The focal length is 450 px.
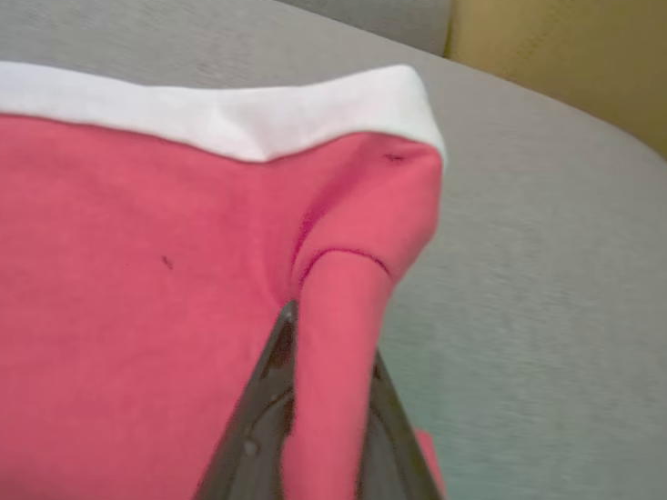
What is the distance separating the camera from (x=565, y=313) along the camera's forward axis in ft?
0.67

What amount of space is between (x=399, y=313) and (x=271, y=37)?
0.16 meters

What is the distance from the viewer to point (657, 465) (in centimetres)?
17.9

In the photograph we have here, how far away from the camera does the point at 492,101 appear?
0.933 ft

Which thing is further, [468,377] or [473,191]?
[473,191]

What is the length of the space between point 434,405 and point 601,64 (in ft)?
1.20

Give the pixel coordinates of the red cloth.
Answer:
[50, 277]

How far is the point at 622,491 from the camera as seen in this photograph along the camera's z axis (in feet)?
0.55

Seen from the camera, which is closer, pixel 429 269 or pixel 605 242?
pixel 429 269

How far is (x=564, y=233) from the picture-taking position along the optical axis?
234 millimetres

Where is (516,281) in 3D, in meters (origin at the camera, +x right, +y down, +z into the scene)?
(0.081, 0.014, 0.203)

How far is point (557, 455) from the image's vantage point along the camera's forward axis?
0.17 m

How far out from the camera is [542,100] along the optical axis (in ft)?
1.02

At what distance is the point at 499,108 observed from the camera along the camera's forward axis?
28.2 cm

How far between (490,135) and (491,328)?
0.12 m

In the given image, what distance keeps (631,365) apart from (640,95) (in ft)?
1.03

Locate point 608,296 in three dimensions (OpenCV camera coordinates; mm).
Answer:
(132, 23, 220)

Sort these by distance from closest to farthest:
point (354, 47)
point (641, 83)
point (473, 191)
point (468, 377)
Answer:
point (468, 377), point (473, 191), point (354, 47), point (641, 83)
